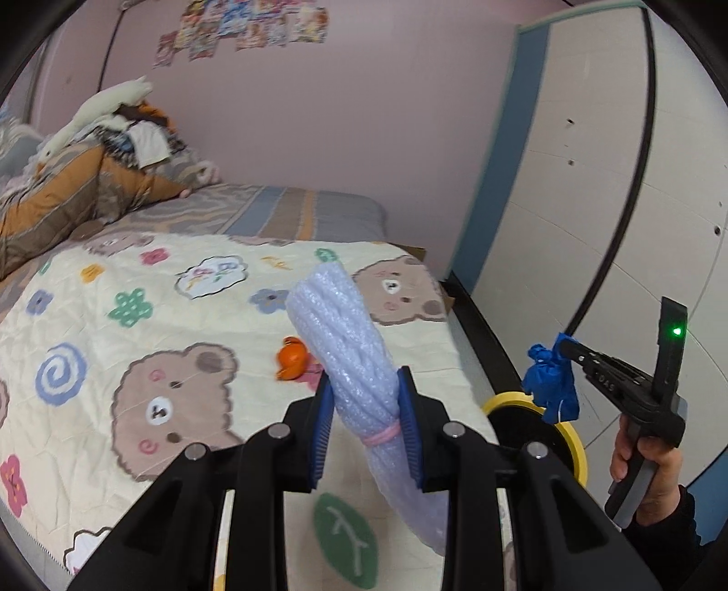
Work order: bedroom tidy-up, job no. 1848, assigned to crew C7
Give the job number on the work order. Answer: 1848
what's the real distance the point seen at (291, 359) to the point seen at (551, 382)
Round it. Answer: approximately 13 inches
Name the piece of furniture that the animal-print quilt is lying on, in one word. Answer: Bed
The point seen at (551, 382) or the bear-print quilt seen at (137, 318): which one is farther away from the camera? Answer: the bear-print quilt
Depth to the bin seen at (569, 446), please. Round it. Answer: approximately 16 inches
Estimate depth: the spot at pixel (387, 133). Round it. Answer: approximately 56 inches
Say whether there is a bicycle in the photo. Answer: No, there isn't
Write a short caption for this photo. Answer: Grippers tidying a bedroom
